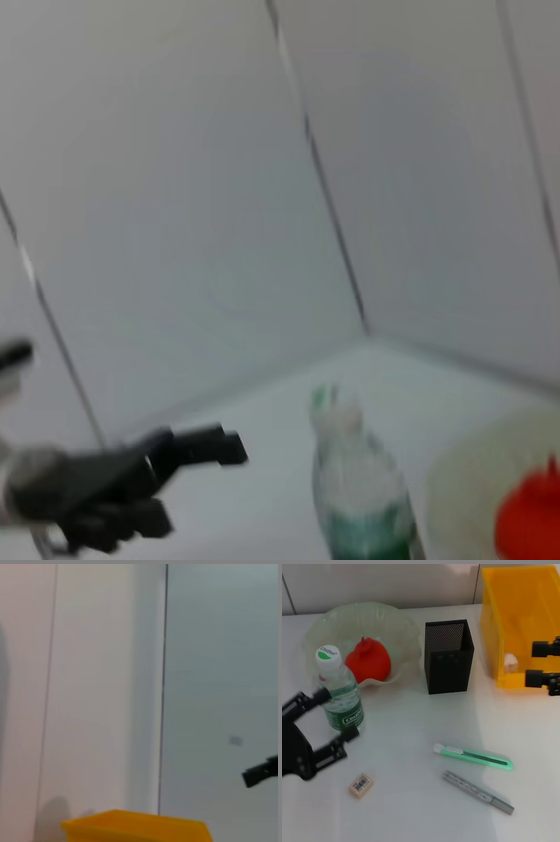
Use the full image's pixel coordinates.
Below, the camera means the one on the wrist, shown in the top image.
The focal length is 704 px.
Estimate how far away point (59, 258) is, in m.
0.870
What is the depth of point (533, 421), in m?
0.600
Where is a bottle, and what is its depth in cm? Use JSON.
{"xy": [362, 503], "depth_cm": 43.5}
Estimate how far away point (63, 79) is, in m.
0.857
